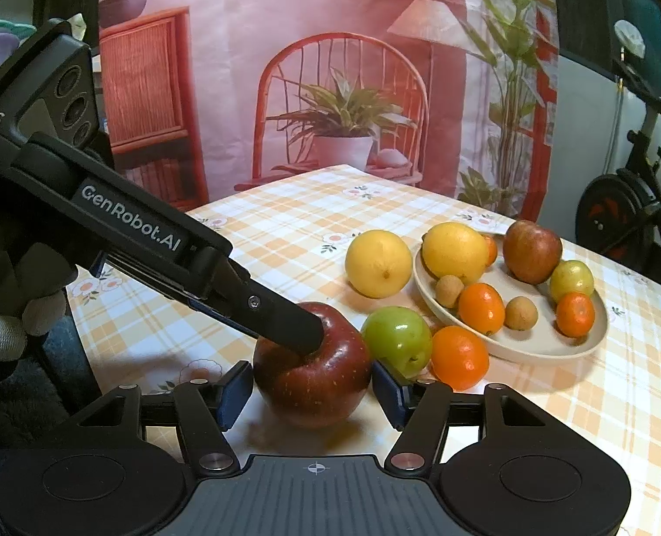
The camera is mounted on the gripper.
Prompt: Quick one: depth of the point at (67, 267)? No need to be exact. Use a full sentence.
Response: The distance from the camera to the point at (67, 267) is 0.10 m.

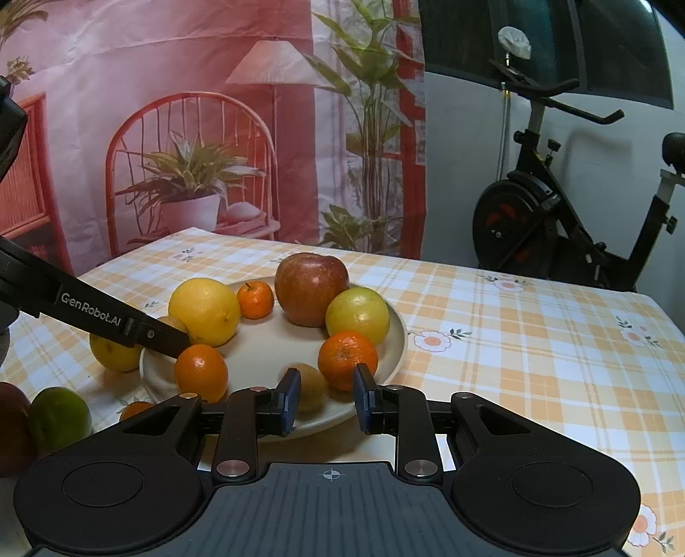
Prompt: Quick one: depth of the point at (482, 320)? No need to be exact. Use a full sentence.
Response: The distance from the camera to the point at (482, 320) is 0.27 m.

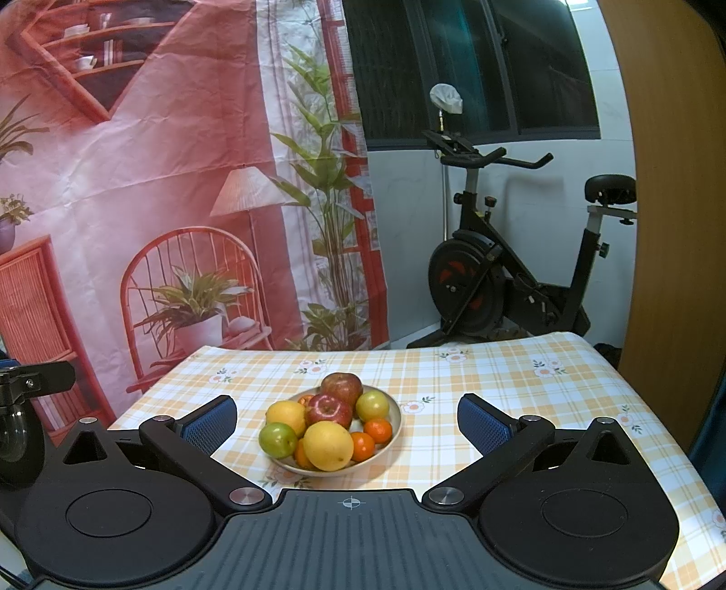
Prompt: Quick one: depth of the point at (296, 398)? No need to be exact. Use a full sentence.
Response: The distance from the camera to the point at (296, 398) is 0.52 m.

